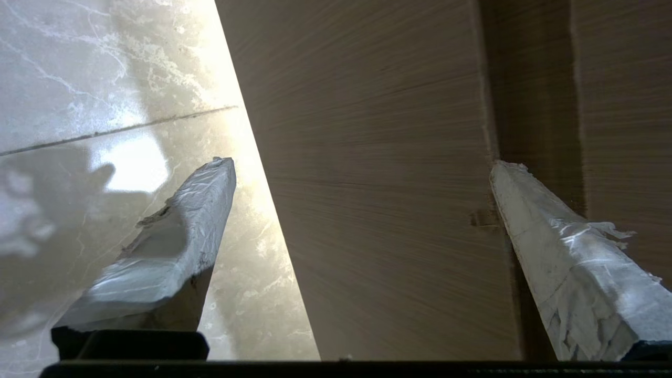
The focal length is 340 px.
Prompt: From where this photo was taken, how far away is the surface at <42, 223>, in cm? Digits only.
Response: 41.4

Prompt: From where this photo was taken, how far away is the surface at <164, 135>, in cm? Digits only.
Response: 48.3

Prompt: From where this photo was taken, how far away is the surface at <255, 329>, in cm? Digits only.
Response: 58.2

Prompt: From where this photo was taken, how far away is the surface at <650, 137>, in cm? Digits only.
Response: 9.6

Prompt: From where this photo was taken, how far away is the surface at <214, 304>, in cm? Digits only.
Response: 54.1

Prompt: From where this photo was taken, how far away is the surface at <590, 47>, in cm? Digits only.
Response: 10.1

